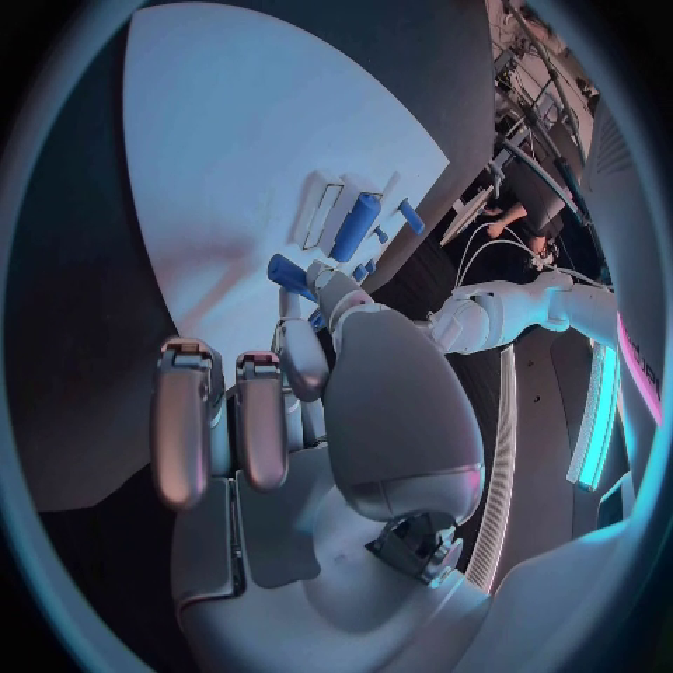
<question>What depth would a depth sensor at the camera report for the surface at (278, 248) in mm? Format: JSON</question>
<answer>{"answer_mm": 150}</answer>
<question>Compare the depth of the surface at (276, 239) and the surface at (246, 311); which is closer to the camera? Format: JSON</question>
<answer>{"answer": "surface at (276, 239)"}</answer>
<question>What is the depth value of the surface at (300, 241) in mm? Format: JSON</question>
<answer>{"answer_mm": 153}</answer>
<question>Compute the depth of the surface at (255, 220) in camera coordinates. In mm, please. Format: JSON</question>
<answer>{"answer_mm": 112}</answer>
